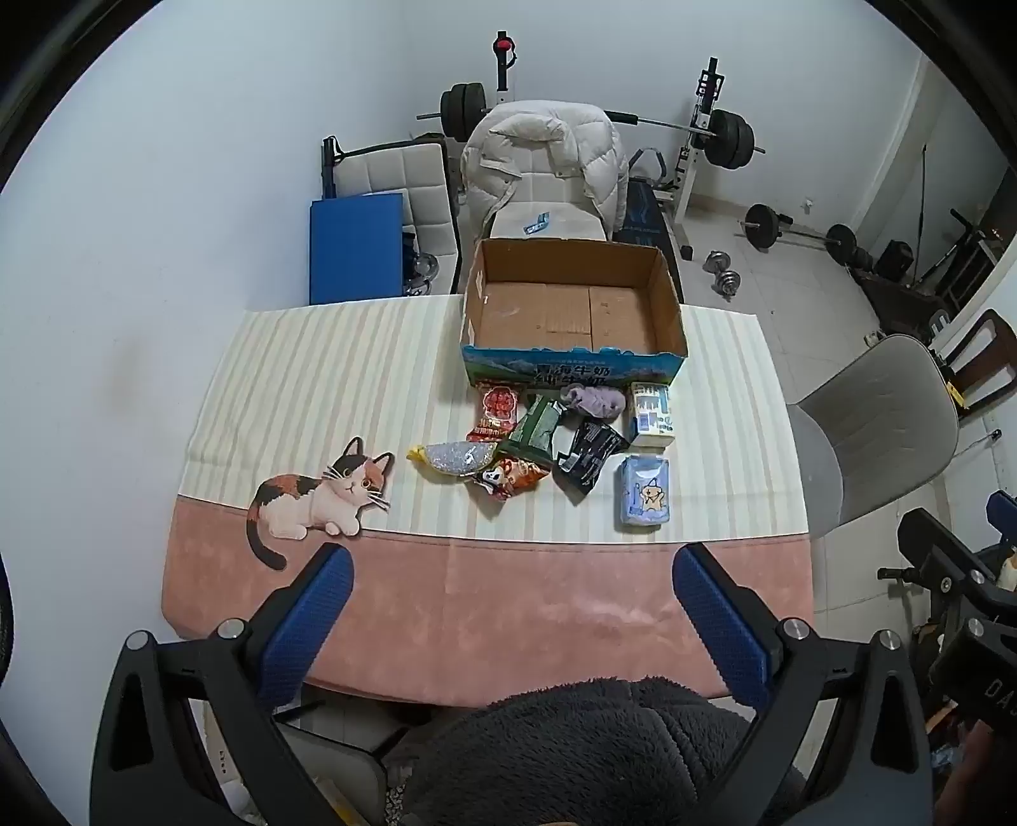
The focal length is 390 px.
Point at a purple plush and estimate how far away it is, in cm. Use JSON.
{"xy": [594, 401], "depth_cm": 58.8}
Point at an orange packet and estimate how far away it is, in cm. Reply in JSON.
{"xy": [514, 476], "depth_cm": 54.7}
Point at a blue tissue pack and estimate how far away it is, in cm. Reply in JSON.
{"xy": [645, 493], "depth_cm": 54.2}
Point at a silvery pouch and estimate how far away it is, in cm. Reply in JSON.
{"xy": [454, 457], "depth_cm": 57.1}
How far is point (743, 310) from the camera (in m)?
1.668
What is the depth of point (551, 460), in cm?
54.8
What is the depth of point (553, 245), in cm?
65.7
